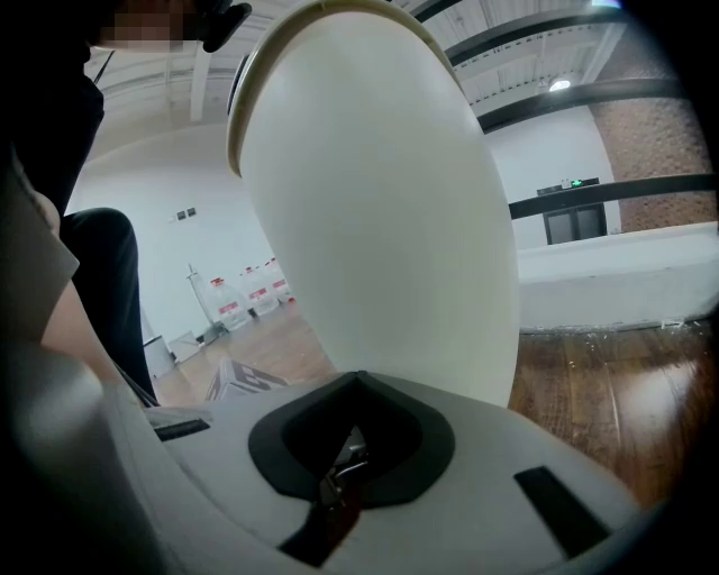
Q1. What depth does the camera see point <218, 304> at?
A1. roughly 5.1ft

Q2. please estimate depth for point <245, 249>
A2. roughly 6.0ft

Q3. Let me know the depth of point <253, 356>.
A3. roughly 2.3ft

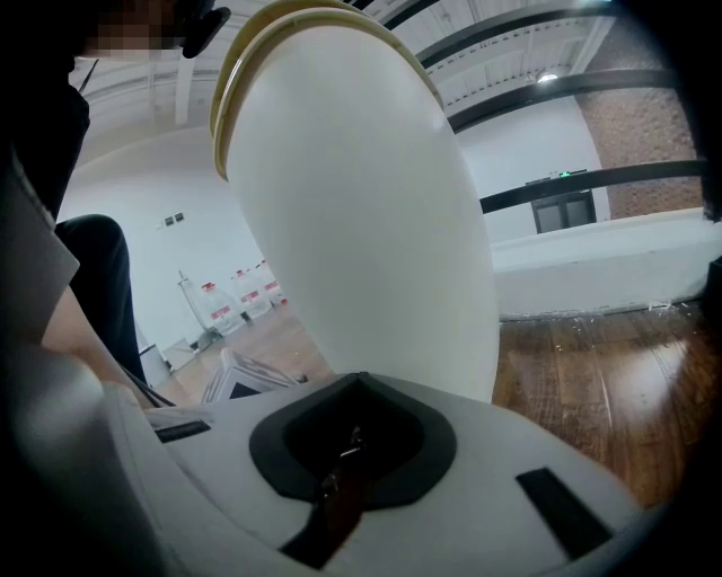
Q4. What depth does the camera see point <257, 358> at?
A4. roughly 2.2ft

Q5. please estimate depth for point <251, 273>
A5. roughly 6.1ft

Q6. Let me know the depth of point <230, 307>.
A6. roughly 5.3ft

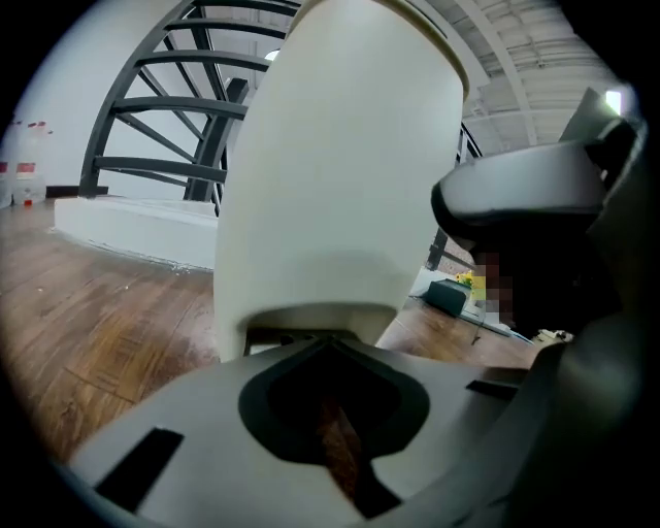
Q7. What depth does the camera see point <435, 288> at?
A7. roughly 1.8ft

Q8. please estimate depth for point <215, 356>
A8. roughly 0.5ft

Q9. Let me know the depth of point <433, 347>.
A9. roughly 1.0ft

